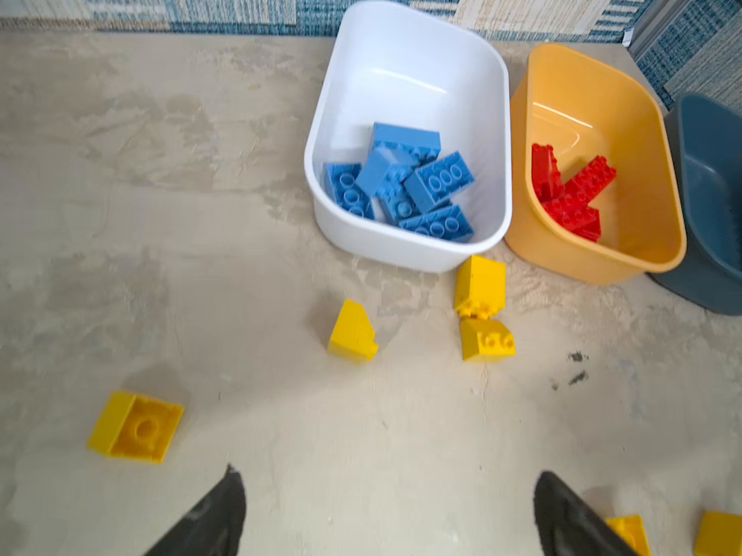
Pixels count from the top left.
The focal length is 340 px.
**Question:** Counting the square yellow brick seen at column 736, row 552 and the blue brick seen at column 443, row 178, how many lie further right in the image than the blue brick seen at column 443, row 178: none or one? Format: JSON
**Answer:** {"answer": "one"}

**Question:** If the blue brick seen at column 443, row 178 and the square yellow brick seen at column 736, row 552 were packed into a tray keeping their left-to-right order from the photo, which end would the square yellow brick seen at column 736, row 552 go in, right or left? Format: JSON
**Answer:** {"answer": "right"}

